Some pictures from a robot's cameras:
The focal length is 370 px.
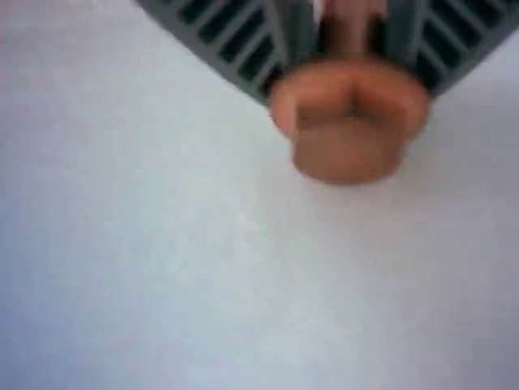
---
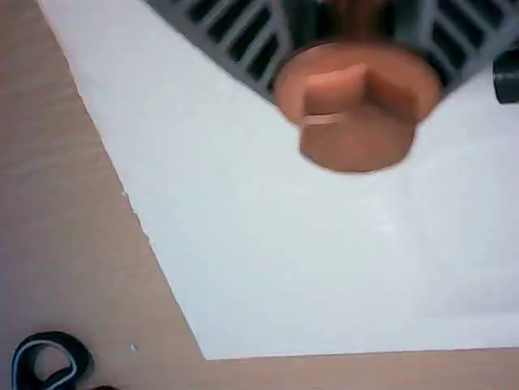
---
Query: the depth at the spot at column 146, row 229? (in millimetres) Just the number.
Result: 188
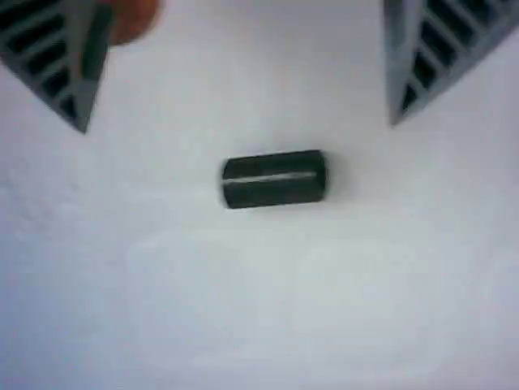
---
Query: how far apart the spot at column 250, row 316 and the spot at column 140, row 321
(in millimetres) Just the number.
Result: 66
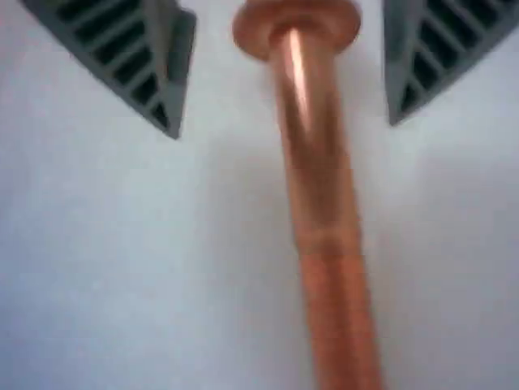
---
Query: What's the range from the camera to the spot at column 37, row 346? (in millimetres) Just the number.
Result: 204
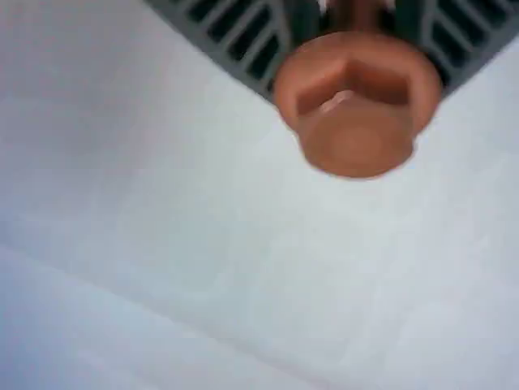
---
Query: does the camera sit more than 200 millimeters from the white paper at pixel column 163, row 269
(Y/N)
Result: Y.
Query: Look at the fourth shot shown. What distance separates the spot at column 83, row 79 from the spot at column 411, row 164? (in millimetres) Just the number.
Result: 152
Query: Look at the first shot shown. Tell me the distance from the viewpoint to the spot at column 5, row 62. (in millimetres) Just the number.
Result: 132
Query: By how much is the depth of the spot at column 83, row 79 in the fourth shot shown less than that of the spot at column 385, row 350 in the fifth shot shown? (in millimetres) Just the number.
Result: 174
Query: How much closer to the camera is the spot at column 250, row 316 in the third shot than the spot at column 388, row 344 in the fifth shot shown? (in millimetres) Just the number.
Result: 121
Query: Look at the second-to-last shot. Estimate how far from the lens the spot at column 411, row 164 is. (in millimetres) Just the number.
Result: 173
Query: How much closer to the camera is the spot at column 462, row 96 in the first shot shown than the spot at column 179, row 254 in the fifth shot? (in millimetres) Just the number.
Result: 193
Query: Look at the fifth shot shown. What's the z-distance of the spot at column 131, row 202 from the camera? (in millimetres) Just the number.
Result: 347
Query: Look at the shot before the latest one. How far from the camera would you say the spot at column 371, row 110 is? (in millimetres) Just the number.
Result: 165
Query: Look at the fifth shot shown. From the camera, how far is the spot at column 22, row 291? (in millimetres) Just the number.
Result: 311
